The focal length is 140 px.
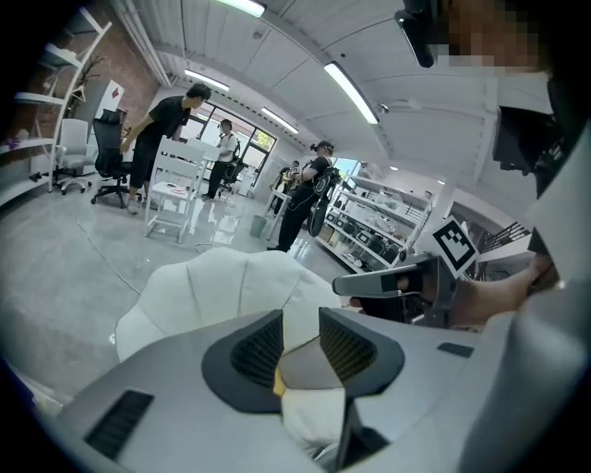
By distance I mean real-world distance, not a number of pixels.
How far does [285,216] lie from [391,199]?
1967mm

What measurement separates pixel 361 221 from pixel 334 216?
800 mm

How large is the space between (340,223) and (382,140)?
202.5 centimetres

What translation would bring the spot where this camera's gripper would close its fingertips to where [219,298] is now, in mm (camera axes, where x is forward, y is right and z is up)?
(351, -301, -174)

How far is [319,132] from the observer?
3.372 meters

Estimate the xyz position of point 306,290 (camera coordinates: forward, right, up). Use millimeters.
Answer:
(518, 34, -202)

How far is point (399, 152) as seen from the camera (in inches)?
96.15

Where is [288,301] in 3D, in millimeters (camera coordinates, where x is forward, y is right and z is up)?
(496, -33, -238)

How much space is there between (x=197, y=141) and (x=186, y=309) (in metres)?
2.739

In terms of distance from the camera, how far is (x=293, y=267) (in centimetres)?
54.9

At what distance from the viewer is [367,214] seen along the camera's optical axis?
2.533m

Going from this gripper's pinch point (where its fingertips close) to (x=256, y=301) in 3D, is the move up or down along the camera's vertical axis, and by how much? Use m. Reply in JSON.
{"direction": "down", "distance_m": 0.188}

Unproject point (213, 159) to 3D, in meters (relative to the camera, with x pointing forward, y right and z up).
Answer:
(2.130, -1.527, 1.449)

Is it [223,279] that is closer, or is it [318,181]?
[223,279]

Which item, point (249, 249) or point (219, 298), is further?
point (249, 249)

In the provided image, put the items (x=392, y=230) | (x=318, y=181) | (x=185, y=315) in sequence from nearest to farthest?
(x=185, y=315)
(x=318, y=181)
(x=392, y=230)

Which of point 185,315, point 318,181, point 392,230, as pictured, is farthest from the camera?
point 392,230

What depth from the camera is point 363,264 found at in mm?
2531

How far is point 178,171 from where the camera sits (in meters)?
0.808

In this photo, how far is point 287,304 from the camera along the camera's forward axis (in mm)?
492

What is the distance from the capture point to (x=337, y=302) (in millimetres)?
515

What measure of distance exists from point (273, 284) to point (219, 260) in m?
0.227

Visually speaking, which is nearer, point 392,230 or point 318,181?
point 318,181

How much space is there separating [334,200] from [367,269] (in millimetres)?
1790

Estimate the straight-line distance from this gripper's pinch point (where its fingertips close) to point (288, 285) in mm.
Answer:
429

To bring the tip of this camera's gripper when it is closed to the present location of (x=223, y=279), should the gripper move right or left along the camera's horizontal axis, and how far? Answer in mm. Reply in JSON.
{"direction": "left", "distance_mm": 283}

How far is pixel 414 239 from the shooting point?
1.833 metres
